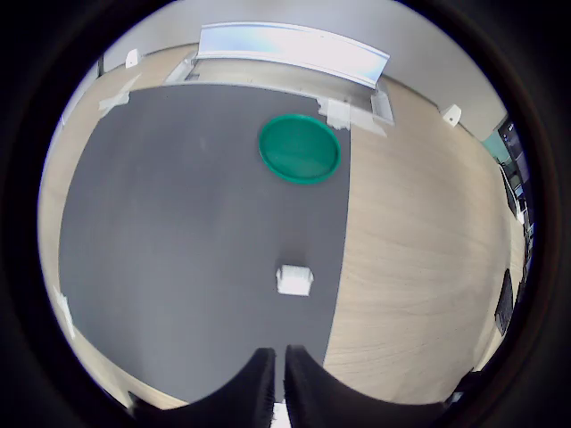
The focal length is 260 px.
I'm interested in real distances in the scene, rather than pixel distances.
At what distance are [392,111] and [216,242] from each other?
0.991ft

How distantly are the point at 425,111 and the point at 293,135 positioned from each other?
0.910 ft

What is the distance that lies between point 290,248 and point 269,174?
0.244ft

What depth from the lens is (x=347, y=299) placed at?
22.4 centimetres

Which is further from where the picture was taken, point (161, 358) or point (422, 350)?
point (422, 350)

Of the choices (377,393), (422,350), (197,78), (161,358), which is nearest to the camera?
(161,358)

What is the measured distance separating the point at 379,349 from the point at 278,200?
0.629 ft

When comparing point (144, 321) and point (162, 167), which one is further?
point (162, 167)

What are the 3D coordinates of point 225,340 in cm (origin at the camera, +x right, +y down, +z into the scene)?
(-5.6, 10.7, 19.5)

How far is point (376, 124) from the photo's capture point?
29.4 centimetres

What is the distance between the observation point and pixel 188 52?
29.1cm

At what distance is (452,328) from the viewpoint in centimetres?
23.4

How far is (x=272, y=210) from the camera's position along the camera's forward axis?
235 mm

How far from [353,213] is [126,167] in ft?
0.85

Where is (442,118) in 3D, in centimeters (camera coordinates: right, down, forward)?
(30.9, -20.7, 35.1)

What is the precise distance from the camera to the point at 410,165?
285 mm

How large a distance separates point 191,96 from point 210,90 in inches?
1.03

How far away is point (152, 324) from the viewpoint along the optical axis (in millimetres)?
184

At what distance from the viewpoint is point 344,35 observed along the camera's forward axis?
0.26m

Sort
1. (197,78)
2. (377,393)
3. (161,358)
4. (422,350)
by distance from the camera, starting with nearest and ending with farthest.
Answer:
1. (161,358)
2. (377,393)
3. (422,350)
4. (197,78)

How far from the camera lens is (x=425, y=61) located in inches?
9.56

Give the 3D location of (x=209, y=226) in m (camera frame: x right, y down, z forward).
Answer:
(-0.071, 0.004, 0.221)
